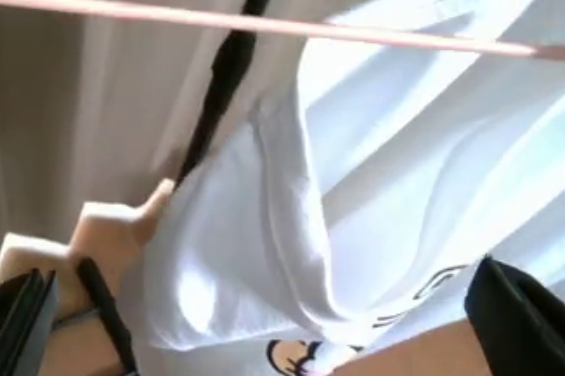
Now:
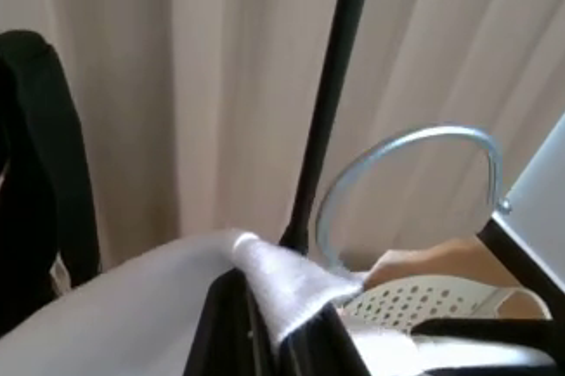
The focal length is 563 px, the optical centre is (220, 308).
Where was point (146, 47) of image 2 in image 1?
out of view
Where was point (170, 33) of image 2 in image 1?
out of view
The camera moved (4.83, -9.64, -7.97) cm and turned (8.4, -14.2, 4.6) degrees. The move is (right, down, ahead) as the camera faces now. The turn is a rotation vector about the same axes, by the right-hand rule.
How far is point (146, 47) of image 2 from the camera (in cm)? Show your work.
In image 1: out of view, so can't triangulate
Estimated depth ≈ 63.5 cm
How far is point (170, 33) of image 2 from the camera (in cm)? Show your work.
In image 1: out of view, so can't triangulate
Estimated depth ≈ 63.1 cm
